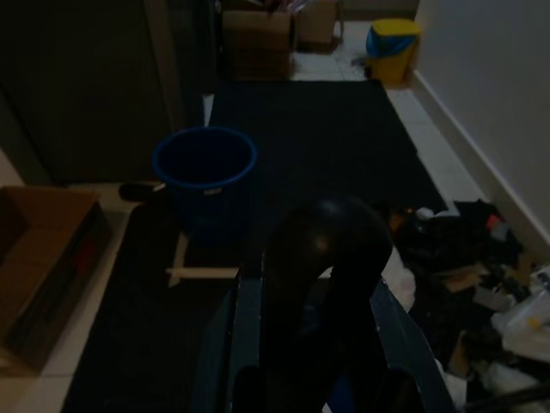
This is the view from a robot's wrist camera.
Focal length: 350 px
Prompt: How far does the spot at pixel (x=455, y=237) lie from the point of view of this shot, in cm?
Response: It's 95.3 cm away.

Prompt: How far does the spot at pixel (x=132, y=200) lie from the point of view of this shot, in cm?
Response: It's 115.3 cm away.

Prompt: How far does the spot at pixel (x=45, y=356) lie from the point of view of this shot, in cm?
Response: It's 79.3 cm away.

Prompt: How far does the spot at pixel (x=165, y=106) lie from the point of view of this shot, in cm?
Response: It's 101.7 cm away.

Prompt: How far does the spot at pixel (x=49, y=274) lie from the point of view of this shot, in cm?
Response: It's 77.8 cm away.

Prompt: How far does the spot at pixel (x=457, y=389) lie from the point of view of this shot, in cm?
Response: It's 73.9 cm away.

